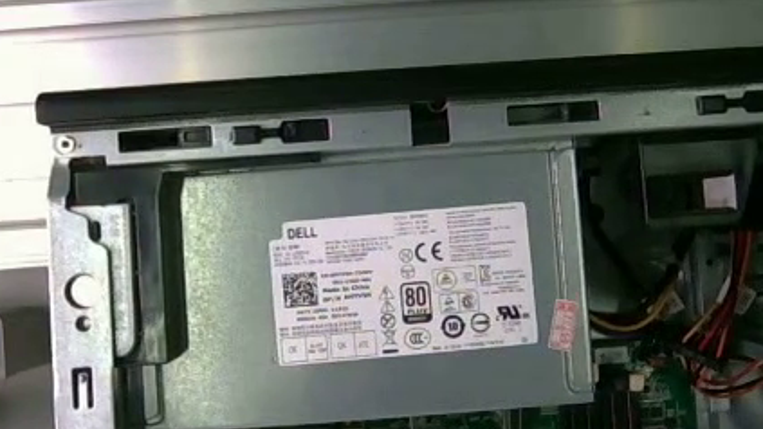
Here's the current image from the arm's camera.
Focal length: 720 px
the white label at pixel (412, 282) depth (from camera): 21.3 centimetres
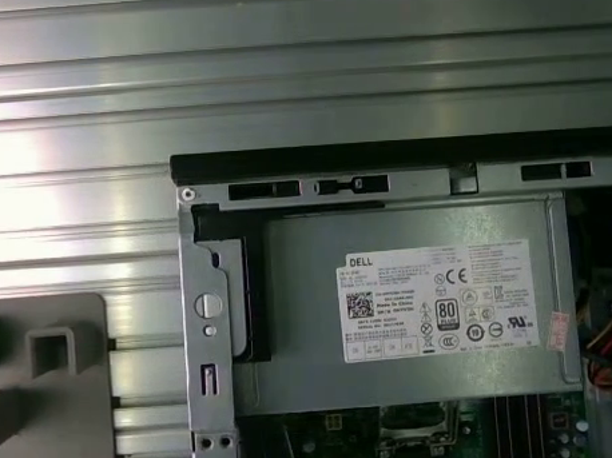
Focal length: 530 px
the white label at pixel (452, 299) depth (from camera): 20.7 centimetres
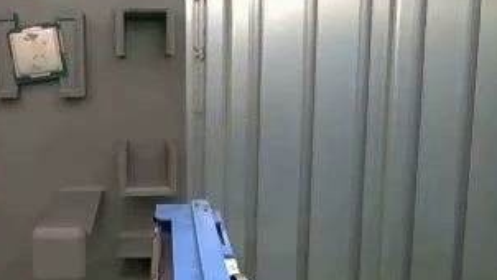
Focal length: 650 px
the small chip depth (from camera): 44.7 centimetres
